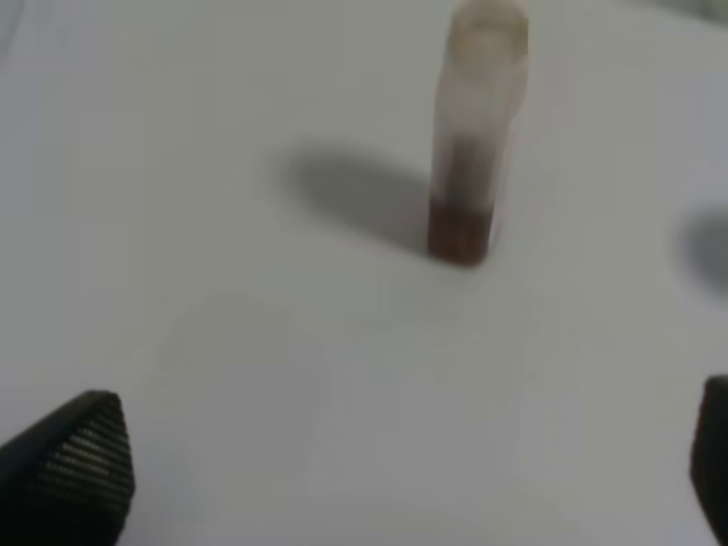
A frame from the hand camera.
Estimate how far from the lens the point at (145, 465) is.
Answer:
Approximately 32.7 cm.
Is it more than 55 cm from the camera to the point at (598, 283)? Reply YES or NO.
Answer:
NO
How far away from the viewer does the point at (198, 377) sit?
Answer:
35.5 cm from the camera.
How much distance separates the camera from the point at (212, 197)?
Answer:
The camera is 43.0 cm from the point at (212, 197).
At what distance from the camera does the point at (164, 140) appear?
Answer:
Around 46.1 cm.
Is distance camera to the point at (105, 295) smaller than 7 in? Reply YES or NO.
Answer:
NO
